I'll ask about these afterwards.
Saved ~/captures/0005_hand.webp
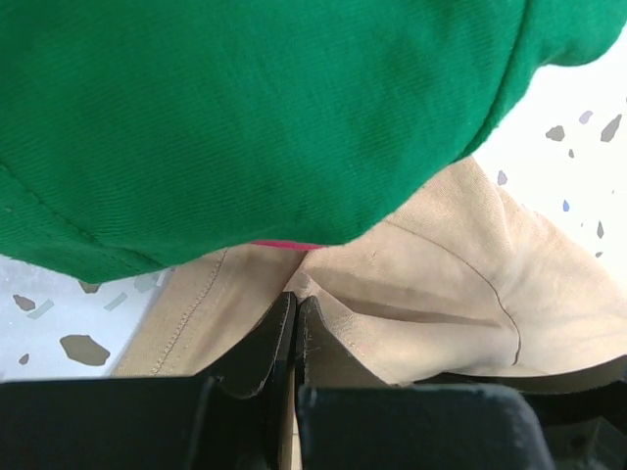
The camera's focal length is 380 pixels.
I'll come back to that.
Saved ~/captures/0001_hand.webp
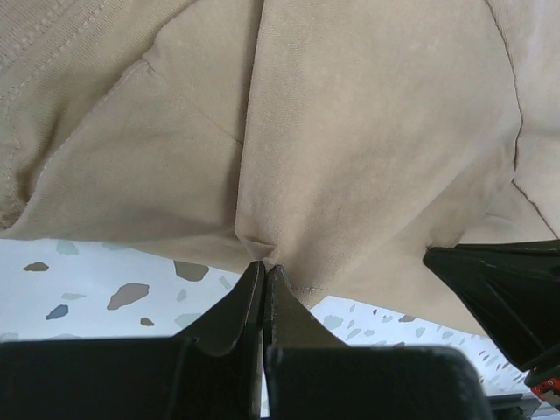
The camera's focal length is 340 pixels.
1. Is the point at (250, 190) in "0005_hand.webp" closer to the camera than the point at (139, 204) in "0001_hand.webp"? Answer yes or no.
yes
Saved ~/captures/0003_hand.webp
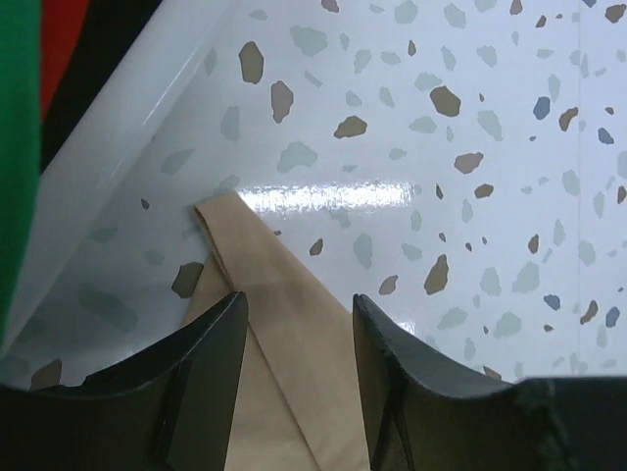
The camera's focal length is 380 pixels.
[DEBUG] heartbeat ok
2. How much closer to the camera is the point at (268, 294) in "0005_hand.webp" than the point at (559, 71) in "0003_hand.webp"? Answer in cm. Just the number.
4.4
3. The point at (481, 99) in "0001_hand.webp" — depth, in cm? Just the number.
20.5
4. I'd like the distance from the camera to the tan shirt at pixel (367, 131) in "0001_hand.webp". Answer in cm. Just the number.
17.9
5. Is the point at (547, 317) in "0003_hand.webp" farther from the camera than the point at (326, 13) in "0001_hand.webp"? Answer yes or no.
yes
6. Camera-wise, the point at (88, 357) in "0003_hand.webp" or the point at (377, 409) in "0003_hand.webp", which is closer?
point at (377, 409) in "0003_hand.webp"
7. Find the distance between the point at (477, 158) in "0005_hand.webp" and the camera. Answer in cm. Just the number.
22.9
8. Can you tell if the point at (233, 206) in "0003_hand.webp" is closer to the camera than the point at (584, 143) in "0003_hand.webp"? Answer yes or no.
yes
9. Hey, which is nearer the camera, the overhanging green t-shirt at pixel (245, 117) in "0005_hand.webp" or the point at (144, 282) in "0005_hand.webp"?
overhanging green t-shirt at pixel (245, 117) in "0005_hand.webp"
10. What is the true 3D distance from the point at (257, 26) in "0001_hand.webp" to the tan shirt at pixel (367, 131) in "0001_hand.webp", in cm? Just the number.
7.6
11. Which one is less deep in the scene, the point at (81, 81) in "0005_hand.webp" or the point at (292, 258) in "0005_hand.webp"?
point at (81, 81) in "0005_hand.webp"
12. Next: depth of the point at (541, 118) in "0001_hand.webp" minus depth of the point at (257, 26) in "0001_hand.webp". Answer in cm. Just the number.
10.0
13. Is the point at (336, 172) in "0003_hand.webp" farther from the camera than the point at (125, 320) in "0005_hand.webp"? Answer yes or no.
yes
